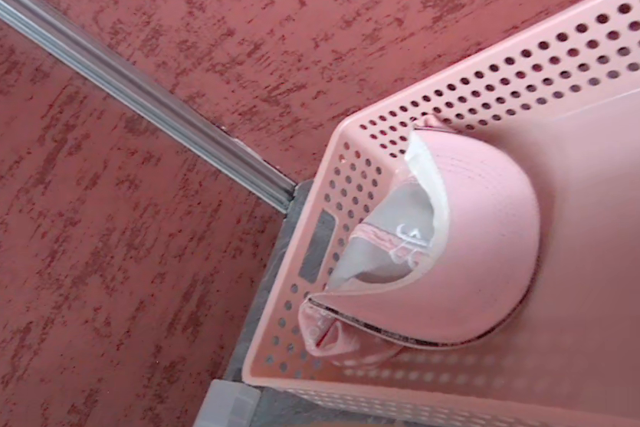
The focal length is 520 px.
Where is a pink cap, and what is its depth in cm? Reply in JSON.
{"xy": [463, 291], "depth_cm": 37.9}
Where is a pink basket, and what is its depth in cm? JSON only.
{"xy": [606, 371], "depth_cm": 29.1}
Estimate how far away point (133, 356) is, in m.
0.626
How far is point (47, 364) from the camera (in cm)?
56.6
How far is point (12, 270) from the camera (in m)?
0.564
